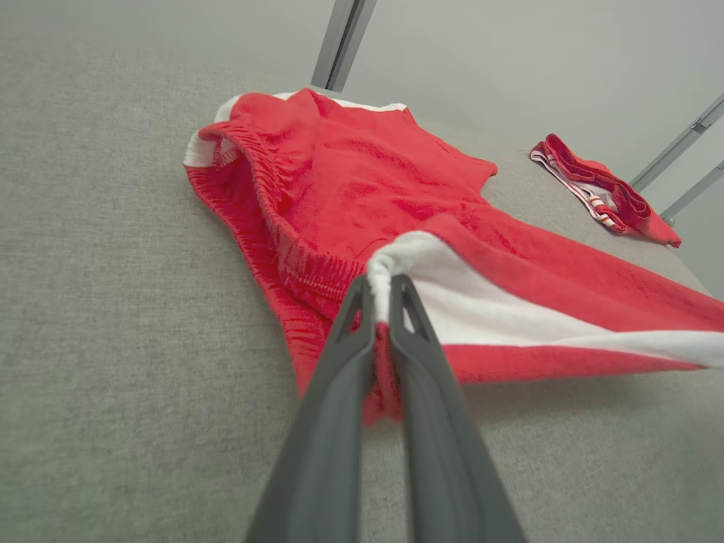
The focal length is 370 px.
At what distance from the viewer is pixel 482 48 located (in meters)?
0.687

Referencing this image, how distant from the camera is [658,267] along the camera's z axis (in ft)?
1.394

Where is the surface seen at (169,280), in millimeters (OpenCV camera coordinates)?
(-89, 4, 179)

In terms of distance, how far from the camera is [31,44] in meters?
0.263

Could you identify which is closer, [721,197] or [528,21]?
[528,21]

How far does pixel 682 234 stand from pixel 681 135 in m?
0.287

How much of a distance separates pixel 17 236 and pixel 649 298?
0.353 m

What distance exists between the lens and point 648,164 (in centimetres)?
104.4

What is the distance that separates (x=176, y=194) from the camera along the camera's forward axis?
21.1 centimetres

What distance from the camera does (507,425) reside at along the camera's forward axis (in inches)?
7.95

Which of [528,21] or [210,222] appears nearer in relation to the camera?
[210,222]

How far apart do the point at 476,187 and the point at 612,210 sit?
0.243 meters

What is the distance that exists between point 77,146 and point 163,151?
4.2cm

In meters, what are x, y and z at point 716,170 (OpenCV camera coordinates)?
(0.970, -0.275, 0.902)

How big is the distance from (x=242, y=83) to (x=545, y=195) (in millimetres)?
344

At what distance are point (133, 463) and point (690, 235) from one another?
1.328 meters

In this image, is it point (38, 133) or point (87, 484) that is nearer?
point (87, 484)

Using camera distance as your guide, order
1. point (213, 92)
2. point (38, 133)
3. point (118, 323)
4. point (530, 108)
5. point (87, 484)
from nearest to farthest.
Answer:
point (87, 484) < point (118, 323) < point (38, 133) < point (213, 92) < point (530, 108)

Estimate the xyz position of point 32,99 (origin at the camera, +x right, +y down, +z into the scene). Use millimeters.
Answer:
(-196, -102, 223)

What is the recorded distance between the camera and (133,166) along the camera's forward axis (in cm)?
21.4

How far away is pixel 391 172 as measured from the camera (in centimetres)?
29.2

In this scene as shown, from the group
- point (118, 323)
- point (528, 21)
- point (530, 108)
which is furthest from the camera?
point (530, 108)

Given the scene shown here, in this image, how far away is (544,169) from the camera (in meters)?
0.489
